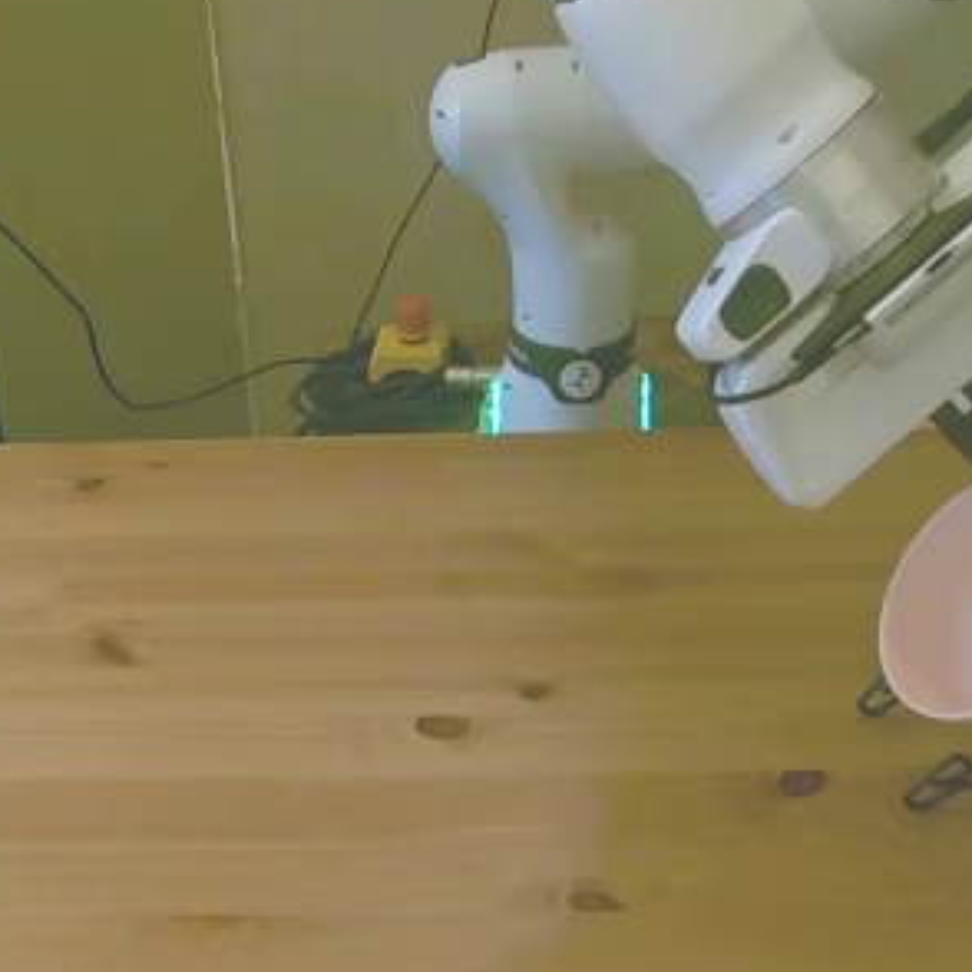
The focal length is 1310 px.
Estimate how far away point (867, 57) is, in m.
0.598
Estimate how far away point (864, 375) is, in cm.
57.5
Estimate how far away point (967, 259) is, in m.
0.566
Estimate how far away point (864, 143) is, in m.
0.535
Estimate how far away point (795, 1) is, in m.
0.540
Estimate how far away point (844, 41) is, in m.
0.584
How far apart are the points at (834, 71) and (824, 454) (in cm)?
16.2
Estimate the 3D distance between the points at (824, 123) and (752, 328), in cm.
8.7
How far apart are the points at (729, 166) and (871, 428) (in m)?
0.132
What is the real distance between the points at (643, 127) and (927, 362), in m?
0.161
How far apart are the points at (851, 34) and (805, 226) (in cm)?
10.6
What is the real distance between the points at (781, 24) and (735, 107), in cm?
3.7
